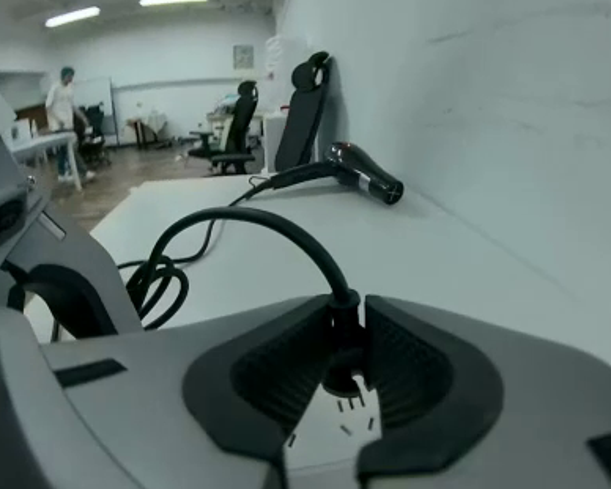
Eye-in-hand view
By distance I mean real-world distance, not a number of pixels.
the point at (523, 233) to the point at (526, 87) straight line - 0.189 m
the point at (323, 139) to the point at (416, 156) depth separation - 0.670 m
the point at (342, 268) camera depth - 0.274 m
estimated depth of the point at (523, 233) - 0.229 m
